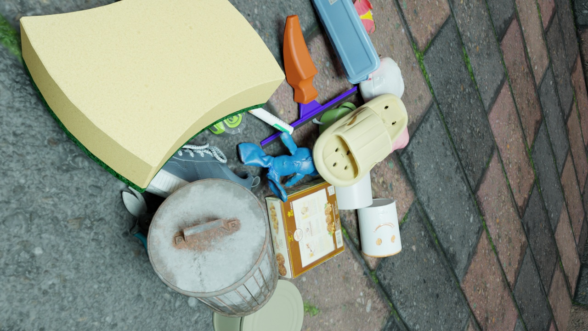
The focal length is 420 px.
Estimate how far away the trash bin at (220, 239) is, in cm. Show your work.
Edge pixels: (217, 178), (217, 313)
Actual span ~ 16.8 cm
Span in pixels = 313 - 178 = 135 px
Depth = focal length * actual span / span in pixels = 420 * 16.8 / 135 = 52.3 cm
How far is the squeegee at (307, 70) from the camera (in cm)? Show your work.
Edge pixels: (296, 15), (262, 146)
Actual span ~ 23.6 cm
Span in pixels = sqrt((296 - 262)**2 + (146 - 15)**2) = 135 px
Depth = focal length * actual span / span in pixels = 420 * 23.6 / 135 = 73.4 cm
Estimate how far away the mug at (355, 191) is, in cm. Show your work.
Edge pixels: (335, 193), (371, 187)
Actual span ~ 7.2 cm
Span in pixels = sqrt((371 - 335)**2 + (193 - 187)**2) = 36 px
Depth = focal length * actual span / span in pixels = 420 * 7.2 / 36 = 84.0 cm
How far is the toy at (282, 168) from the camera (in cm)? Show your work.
Edge pixels: (237, 147), (287, 197)
Actual span ~ 11.8 cm
Span in pixels = sqrt((287 - 237)**2 + (197 - 147)**2) = 71 px
Depth = focal length * actual span / span in pixels = 420 * 11.8 / 71 = 69.8 cm
